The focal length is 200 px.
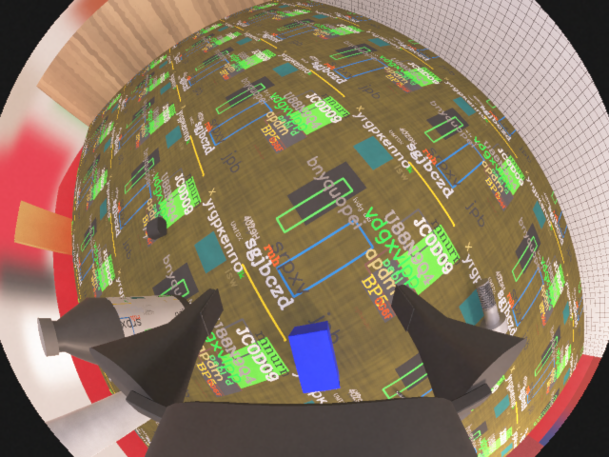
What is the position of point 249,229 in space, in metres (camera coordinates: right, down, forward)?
(-0.064, 0.002, 0.230)

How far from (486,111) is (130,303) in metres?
0.610

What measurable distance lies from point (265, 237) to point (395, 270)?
149 mm

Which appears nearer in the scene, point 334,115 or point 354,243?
point 354,243

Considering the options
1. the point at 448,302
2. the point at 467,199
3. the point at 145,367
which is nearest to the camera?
the point at 145,367

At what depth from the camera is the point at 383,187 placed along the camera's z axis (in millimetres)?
222

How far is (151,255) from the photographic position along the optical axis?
242mm

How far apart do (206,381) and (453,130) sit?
51.1 cm

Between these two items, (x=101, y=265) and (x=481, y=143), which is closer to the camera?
(x=481, y=143)

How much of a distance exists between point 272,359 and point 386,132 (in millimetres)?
319

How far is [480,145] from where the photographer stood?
218 millimetres

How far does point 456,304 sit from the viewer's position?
181 mm

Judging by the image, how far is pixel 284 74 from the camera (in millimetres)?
288

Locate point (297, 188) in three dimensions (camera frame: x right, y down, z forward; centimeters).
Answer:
(-0.8, -4.6, 23.4)

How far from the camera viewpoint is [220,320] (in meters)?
0.211

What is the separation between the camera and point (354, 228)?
0.709 feet

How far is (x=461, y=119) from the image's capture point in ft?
0.758
